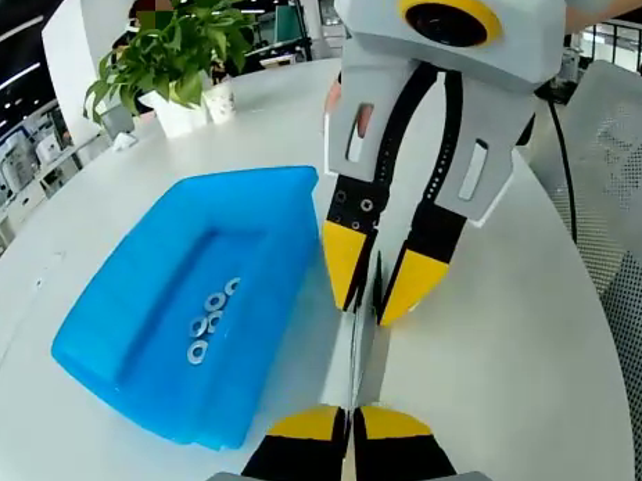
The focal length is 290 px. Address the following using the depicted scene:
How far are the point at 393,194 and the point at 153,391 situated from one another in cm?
22.8

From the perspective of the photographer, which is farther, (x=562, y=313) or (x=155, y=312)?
(x=155, y=312)

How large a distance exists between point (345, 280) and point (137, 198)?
355 millimetres

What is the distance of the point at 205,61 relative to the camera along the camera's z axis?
0.474 metres

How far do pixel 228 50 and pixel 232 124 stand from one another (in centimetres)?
16.3

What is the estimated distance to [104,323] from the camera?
0.142 meters

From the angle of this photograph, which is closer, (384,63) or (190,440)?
(190,440)

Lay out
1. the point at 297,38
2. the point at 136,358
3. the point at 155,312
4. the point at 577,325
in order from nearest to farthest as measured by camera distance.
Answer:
the point at 577,325, the point at 136,358, the point at 155,312, the point at 297,38

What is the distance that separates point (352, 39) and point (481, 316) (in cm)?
15.1

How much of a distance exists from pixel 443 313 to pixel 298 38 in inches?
72.79

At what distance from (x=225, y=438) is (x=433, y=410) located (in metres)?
0.091

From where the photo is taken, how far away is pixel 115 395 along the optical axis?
8.4 cm

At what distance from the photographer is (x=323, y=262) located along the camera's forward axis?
0.631ft

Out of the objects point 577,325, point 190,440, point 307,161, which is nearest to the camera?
point 190,440

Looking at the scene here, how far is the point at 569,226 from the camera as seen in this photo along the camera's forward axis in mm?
185

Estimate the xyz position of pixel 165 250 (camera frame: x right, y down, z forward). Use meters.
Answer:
(-0.117, 0.004, 0.199)

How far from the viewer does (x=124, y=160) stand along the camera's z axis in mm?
592

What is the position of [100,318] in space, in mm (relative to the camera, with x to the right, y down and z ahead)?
(-139, 42, 140)

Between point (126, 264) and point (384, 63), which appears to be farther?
point (126, 264)

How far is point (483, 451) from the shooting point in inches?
3.37

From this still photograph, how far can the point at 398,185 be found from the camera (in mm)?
252

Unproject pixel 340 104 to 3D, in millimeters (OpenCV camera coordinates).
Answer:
(7, -59, 118)

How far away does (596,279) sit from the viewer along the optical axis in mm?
146
